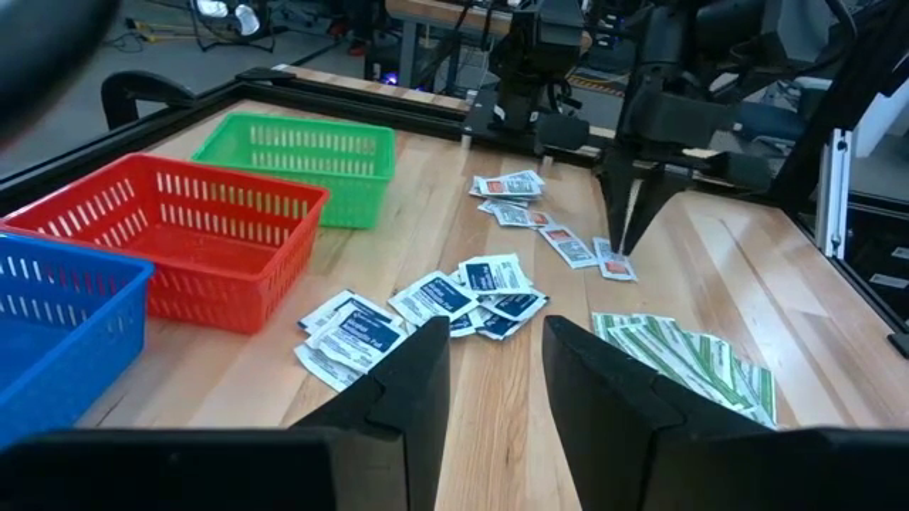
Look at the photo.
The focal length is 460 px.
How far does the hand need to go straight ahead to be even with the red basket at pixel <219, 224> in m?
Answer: 0.246 m.
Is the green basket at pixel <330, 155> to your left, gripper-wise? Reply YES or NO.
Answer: YES.
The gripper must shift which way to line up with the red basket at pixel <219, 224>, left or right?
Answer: Left.
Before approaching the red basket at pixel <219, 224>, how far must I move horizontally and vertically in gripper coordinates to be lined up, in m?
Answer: 0.196 m left and 0.040 m down.
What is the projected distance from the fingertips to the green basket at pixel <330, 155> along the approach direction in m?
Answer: 0.369 m.
